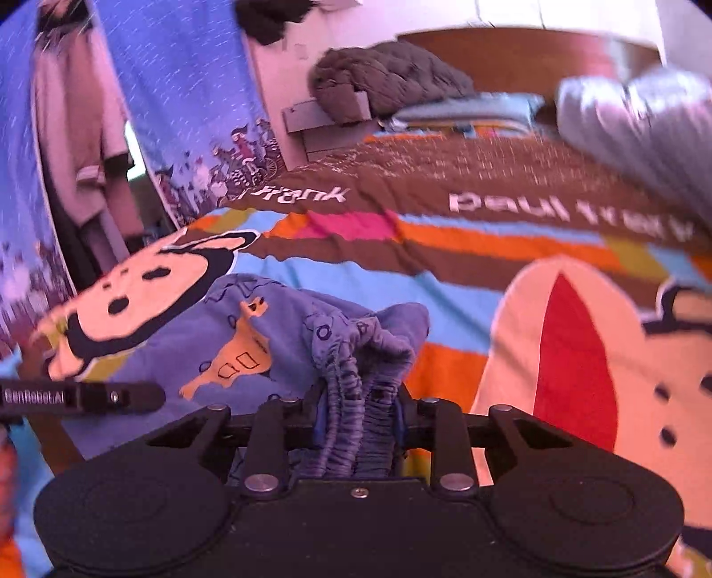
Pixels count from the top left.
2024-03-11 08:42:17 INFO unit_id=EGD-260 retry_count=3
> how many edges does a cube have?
a cube has 12 edges.
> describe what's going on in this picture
a black gripper is holding a bunched-up purple-blue garment with an orange print on it. it's over a colorful bedspread with stripes and big cartoon faces. in the background there are some clothes hanging by a blue curtain and a puffy bundle of bedding.
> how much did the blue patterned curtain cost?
can't tell from the photo
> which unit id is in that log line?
the unit id is EGD-260.
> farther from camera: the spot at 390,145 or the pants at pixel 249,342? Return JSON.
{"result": "spot at 390,145"}
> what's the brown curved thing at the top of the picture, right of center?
it looks like a wooden headboard.
